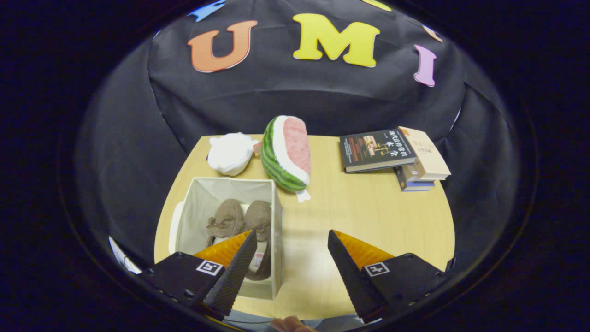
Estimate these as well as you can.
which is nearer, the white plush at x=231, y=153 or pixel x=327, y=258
pixel x=327, y=258
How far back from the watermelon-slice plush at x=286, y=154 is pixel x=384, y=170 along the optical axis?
about 0.134 meters
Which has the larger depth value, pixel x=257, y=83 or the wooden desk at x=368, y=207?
pixel x=257, y=83
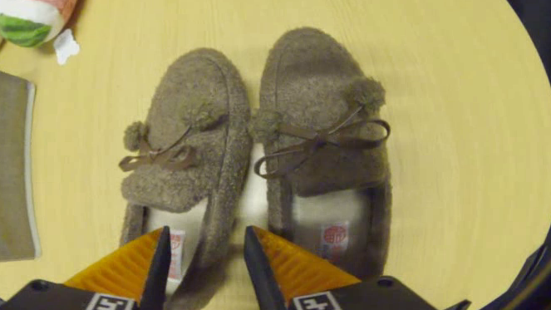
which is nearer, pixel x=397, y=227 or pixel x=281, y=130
pixel x=281, y=130
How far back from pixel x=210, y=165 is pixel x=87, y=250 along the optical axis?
about 0.062 meters
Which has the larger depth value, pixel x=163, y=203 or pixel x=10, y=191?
pixel x=10, y=191
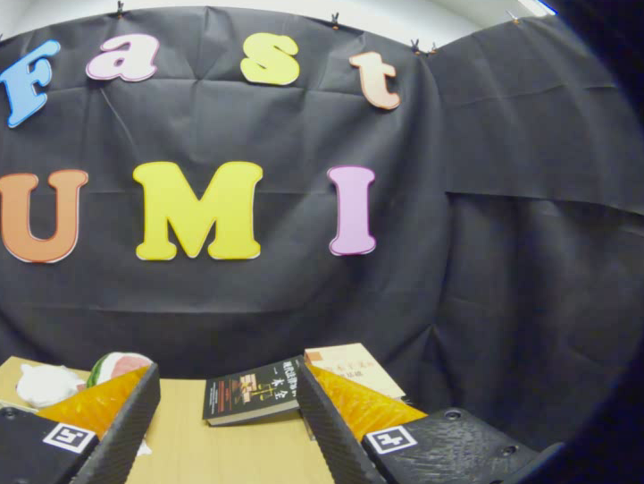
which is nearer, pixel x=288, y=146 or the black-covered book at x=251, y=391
the black-covered book at x=251, y=391
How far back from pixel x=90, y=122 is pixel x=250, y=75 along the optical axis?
about 0.180 meters
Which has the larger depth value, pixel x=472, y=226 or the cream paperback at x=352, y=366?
pixel x=472, y=226
